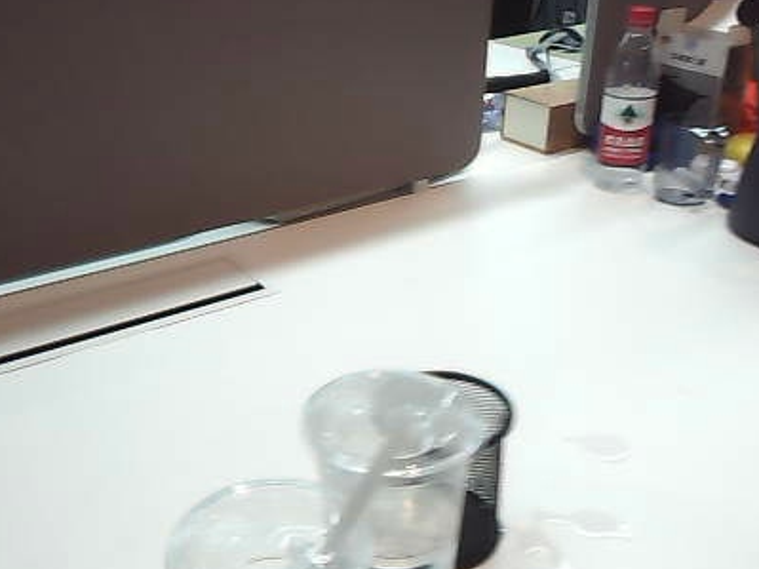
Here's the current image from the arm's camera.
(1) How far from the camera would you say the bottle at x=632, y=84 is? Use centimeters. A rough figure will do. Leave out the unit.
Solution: 114
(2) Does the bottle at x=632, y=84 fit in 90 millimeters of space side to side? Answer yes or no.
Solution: yes
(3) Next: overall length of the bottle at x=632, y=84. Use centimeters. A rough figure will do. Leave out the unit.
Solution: 23
